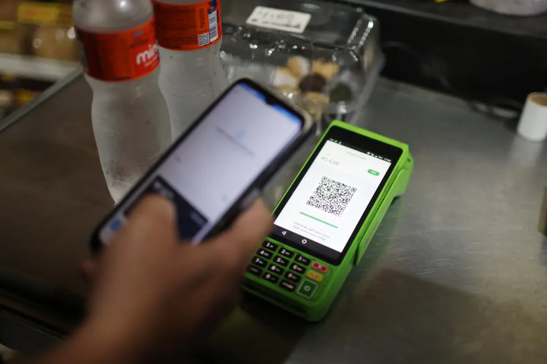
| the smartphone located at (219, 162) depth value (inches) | 21.3 |
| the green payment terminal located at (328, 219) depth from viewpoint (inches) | 23.4 |
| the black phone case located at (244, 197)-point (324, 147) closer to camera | black phone case located at (244, 197) |
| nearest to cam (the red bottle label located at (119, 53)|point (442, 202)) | red bottle label located at (119, 53) |
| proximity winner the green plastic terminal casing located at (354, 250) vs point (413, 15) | green plastic terminal casing located at (354, 250) |
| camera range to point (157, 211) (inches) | 19.7 |
